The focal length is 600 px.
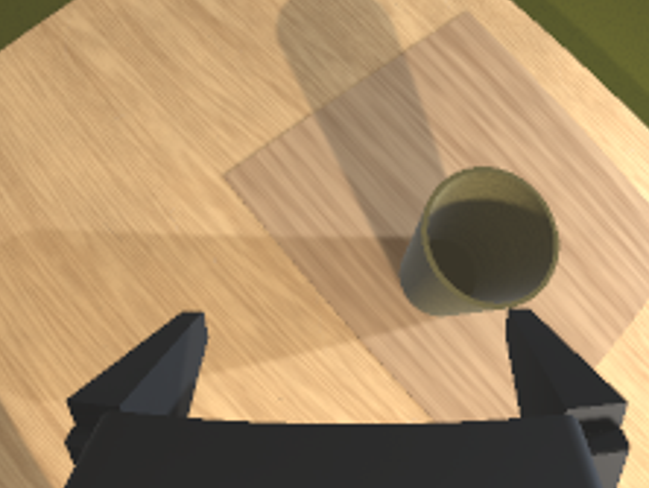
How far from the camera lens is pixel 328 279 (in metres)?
0.374

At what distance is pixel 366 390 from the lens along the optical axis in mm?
359

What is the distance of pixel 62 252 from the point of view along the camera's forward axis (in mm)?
357

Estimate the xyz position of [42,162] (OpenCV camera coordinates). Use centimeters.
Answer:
(-19.1, -5.0, 37.1)

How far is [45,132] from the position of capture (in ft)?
1.235

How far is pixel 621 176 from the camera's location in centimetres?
42.2

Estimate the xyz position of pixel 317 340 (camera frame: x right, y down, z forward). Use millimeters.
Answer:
(-5, 59, 363)

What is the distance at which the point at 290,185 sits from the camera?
0.387 metres

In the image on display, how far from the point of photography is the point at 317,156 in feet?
1.297

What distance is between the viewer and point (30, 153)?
0.371 metres
